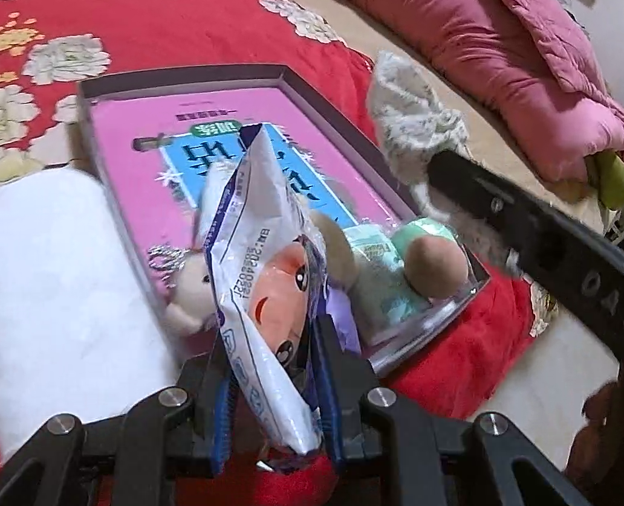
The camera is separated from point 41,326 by 4 inches.
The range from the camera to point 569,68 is 17 inches.
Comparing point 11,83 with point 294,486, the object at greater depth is point 11,83.
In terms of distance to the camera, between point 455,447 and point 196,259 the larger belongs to point 196,259.
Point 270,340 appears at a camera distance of 4 inches.
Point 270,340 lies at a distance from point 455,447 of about 2 inches.
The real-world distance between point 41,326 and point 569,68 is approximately 27 inches.
